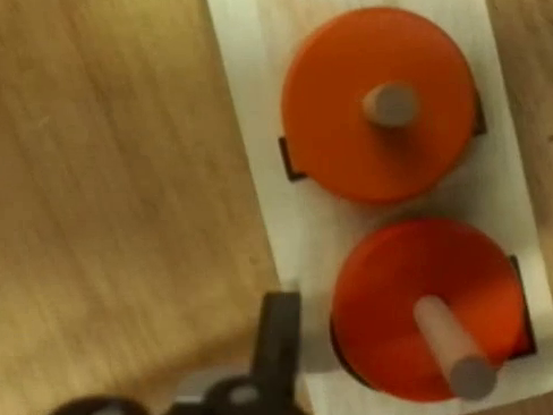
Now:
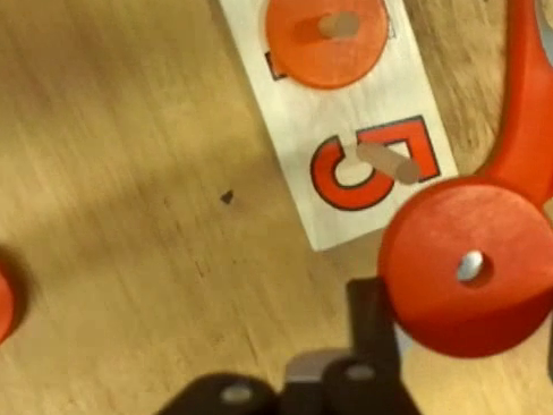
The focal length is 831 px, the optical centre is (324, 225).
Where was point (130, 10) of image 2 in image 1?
[217, 175]
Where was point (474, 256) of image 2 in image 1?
out of view
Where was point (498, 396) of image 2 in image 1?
out of view
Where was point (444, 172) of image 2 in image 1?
out of view
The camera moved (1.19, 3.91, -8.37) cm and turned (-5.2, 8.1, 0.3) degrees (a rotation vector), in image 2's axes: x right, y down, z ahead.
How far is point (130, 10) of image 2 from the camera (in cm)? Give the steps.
Match in image 1: (217, 175)
Lens distortion: small
Corrected for the turn = (217, 175) rotated by (5.2, -8.1, -0.3) degrees = (92, 97)
Parallax in y = 97 − 10 = 87 px
Pixels from centre = 97 − 225 = -128 px
Depth = (focal length × move down − pixels from centre × move ahead) ÷ parallax = (831 × 3.91 − (-128) × (-8.37)) ÷ 87 = (3249.21 − 1071.36) ÷ 87 = 2177.85 ÷ 87 = 25.0 cm
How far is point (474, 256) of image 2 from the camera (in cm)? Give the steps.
Match in image 1: out of view, so can't triangulate
Depth ≈ 16.9 cm
